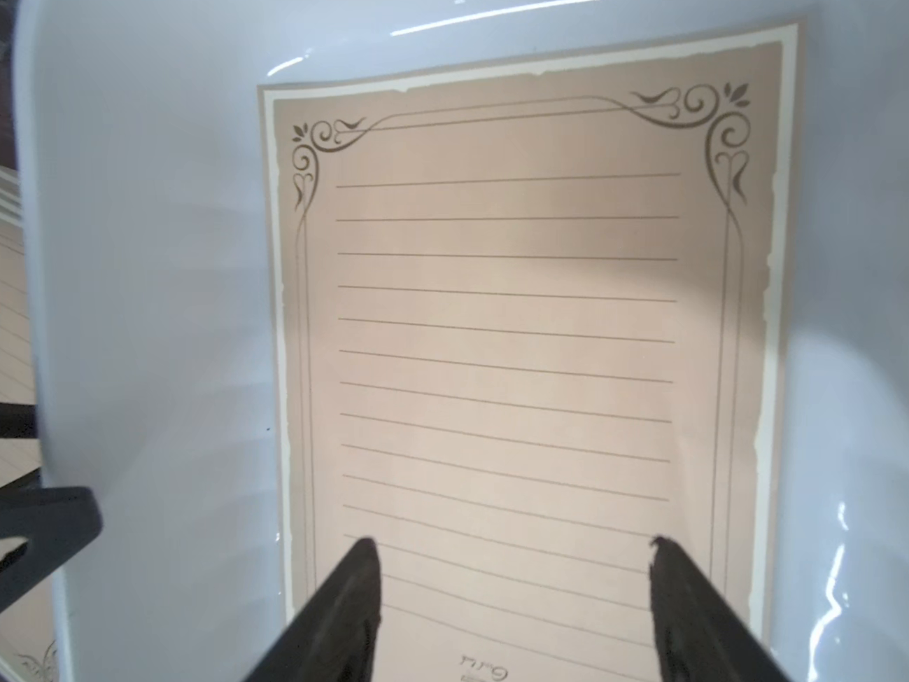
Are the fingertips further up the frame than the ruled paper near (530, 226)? No.
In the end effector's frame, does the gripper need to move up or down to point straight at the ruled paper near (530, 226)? It's up in the gripper's frame.
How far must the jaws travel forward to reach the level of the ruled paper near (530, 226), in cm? About 8.5 cm along the axis.
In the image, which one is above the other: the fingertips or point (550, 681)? In the image, the fingertips are above point (550, 681).
